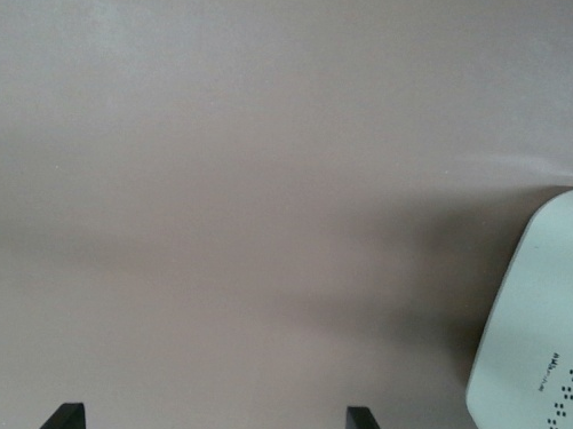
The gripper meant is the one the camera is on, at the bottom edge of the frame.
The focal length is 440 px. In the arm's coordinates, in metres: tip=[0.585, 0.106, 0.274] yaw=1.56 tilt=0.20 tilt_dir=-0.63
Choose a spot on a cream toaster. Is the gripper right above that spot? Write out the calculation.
Cream toaster: at (555, 379)
Where the gripper would land: (268, 237)
Offset right in the picture ≈ 0.205 m
Offset up in the picture ≈ -0.064 m
Picture right, in the arm's axes = (cos(yaw), sin(yaw)) = (cos(1.56), sin(1.56)) = (0.011, 1.000)
Picture up, in the arm's axes = (-sin(yaw), cos(yaw)) = (-1.000, 0.011)
Move = offset right × picture right + offset up × picture up = 0.205 × (0.011, 1.000) + (-0.064) × (-1.000, 0.011) = (0.066, 0.204) m
Target = tip + move = (0.585, 0.106) + (0.066, 0.204) = (0.651, 0.310) m
Distance to move = √(0.066² + 0.204²) = 0.214 m
Lined up (within 0.02 m)? 0.214 ≥ 0.02, so no
